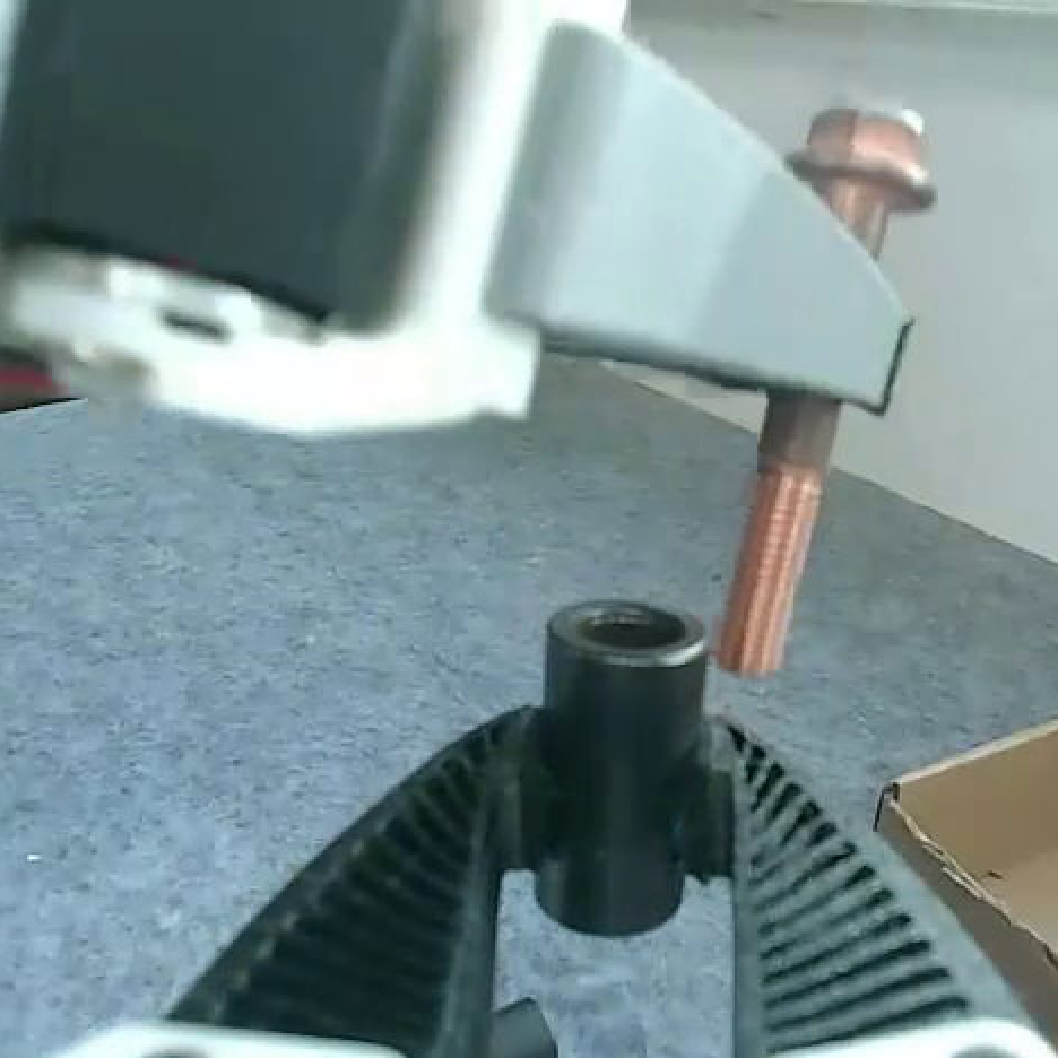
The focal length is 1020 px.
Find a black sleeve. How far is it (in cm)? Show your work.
Position in the image: (620, 760)
Opposite edges: (598, 933), (632, 603)
Size in the image = sqrt((632 - 598)^2 + (933 - 603)^2) = 332 px
Physical size: about 3.7 cm
Distance from the camera = focal length * physical size / size in the image = 1020 * 3.7 / 332 = 11.4 cm
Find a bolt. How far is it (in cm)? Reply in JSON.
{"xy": [799, 464], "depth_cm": 13.6}
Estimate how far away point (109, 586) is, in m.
0.41
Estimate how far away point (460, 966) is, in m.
0.09
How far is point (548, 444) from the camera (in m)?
0.59
